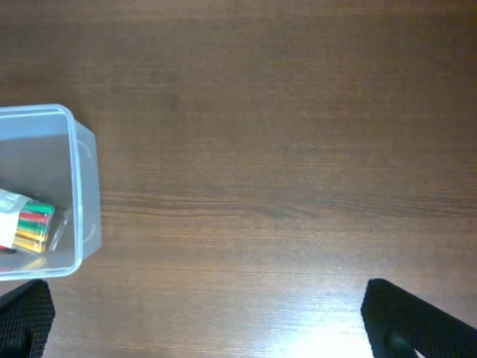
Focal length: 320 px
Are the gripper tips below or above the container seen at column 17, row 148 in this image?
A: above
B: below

B: below

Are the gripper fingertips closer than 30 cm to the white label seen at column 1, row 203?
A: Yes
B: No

B: No

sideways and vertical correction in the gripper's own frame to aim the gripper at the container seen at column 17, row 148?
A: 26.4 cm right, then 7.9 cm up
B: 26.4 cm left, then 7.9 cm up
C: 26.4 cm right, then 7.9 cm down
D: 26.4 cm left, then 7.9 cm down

D: 26.4 cm left, then 7.9 cm down

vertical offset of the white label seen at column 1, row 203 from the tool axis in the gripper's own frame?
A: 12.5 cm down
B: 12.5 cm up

A: 12.5 cm down

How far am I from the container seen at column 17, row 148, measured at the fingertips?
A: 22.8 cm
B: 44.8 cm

B: 44.8 cm

